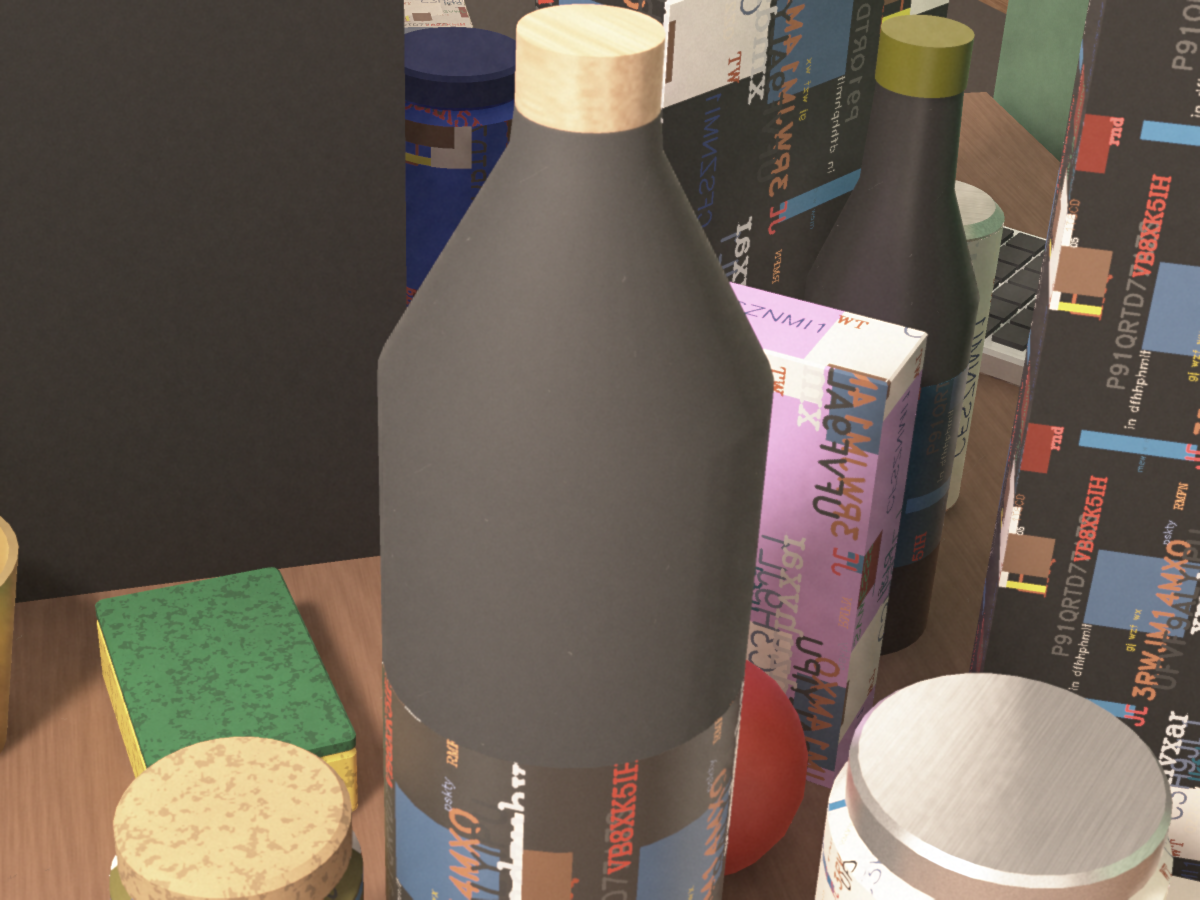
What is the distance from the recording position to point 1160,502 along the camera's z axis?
0.578m

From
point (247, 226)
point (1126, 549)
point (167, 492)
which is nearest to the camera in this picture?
point (1126, 549)

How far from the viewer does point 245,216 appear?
2.268 feet

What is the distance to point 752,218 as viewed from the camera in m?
0.748

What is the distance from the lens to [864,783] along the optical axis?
1.601 feet

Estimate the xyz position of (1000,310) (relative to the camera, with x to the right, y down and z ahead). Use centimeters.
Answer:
(19.0, -6.6, 94.6)

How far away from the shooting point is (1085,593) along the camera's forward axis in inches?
23.55

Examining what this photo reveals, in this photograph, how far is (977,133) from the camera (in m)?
1.174

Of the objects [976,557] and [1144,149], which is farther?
[976,557]

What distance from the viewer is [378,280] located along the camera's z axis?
71.9 centimetres

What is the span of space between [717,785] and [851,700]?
0.197 m

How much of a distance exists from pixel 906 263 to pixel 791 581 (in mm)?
113

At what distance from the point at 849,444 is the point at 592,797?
0.193 metres

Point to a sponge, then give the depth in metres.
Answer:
(220, 671), 0.664 metres

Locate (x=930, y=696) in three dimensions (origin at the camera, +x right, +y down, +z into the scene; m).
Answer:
(0.086, 0.064, 0.518)

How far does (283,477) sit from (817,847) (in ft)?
0.803

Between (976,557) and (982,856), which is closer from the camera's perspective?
(982,856)

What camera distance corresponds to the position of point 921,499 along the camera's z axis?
709 millimetres
